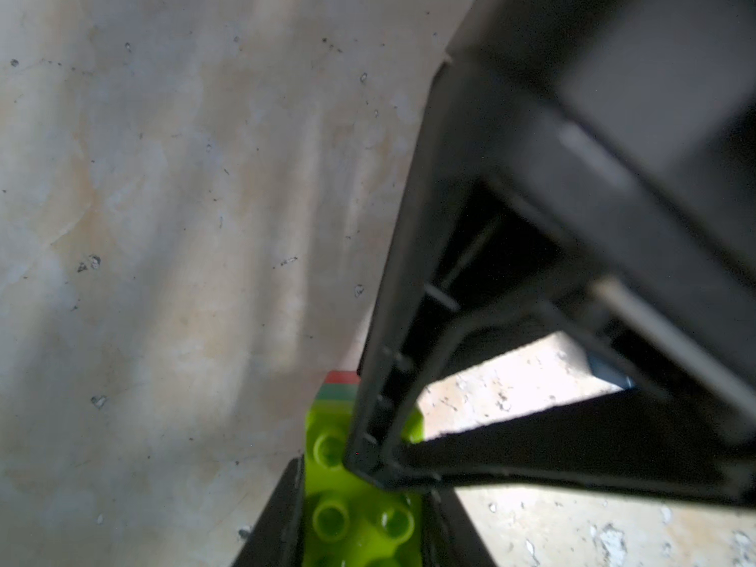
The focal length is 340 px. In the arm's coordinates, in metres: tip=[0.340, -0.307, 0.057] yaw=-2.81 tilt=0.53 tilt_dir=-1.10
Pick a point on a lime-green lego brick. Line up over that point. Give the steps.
Lime-green lego brick: pixel (345, 560)
Where the gripper would land: (377, 422)
Gap right in the picture ≈ -0.005 m
Gap up in the picture ≈ -0.014 m
Picture right, in the arm's axes = (cos(yaw), sin(yaw)) = (cos(-2.81), sin(-2.81)) = (-0.946, -0.326)
Picture up, in the arm's axes = (-sin(yaw), cos(yaw)) = (0.326, -0.946)
Move = gap right × picture right + gap up × picture up = -0.005 × (-0.946, -0.326) + (-0.014) × (0.326, -0.946) = (0.000, 0.015) m
Goal = tip + move = (0.340, -0.307) + (0.000, 0.015) = (0.340, -0.292) m
Distance to move = √(0.000² + 0.015²) = 0.015 m
Lined up before the move (within 0.02 m)? 0.015 < 0.02, so yes
